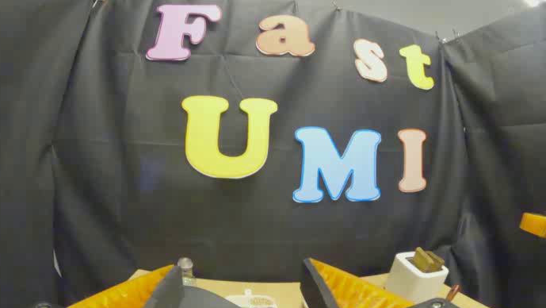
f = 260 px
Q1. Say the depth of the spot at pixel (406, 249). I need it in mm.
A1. 1032 mm

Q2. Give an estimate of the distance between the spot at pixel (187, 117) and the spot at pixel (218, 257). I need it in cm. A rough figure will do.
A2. 62 cm

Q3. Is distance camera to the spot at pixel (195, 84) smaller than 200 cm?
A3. Yep

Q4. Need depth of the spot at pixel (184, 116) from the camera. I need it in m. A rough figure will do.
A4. 0.89 m

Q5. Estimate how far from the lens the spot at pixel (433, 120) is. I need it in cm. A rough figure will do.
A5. 109 cm

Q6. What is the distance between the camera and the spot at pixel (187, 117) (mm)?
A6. 888 mm

